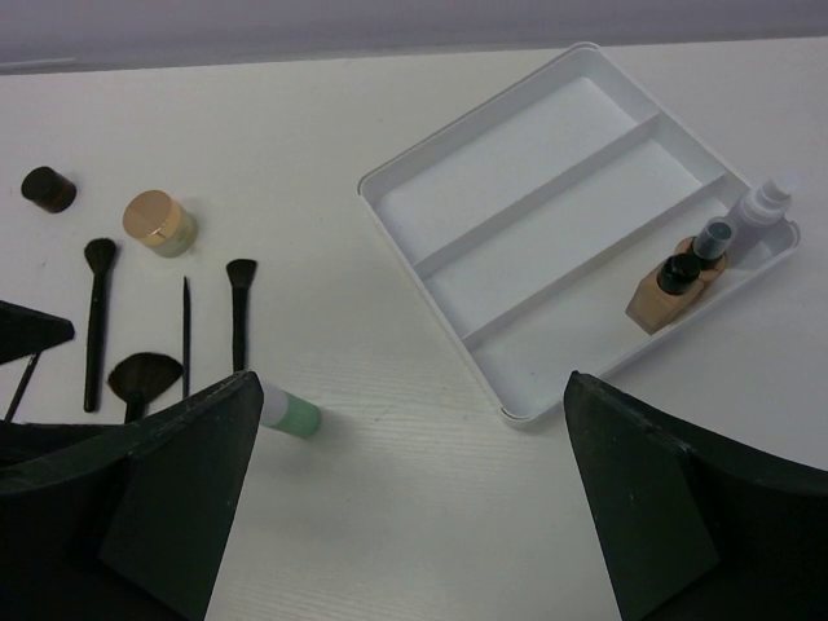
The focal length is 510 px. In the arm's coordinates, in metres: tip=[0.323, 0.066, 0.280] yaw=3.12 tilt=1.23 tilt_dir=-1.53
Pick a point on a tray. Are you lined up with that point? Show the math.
Tray: pixel (571, 170)
Going straight down, the gripper lands at: (480, 460)
Gap right in the picture ≈ 0.095 m
Gap up in the picture ≈ 0.247 m
Picture right, in the arm's axes = (cos(yaw), sin(yaw)) = (cos(3.12), sin(3.12)) = (-1.000, 0.022)
Picture up, in the arm's axes = (-sin(yaw), cos(yaw)) = (-0.022, -1.000)
Move = gap right · picture right + gap up · picture up = 0.095 · (-1.000, 0.022) + 0.247 · (-0.022, -1.000) = (-0.100, -0.245) m
New position = tip + move = (0.323, 0.066) + (-0.100, -0.245) = (0.223, -0.179) m
Length of the move = √((-0.100)² + (-0.245)²) = 0.265 m
Lined up (within 0.02 m)? 0.265 ≥ 0.02, so no
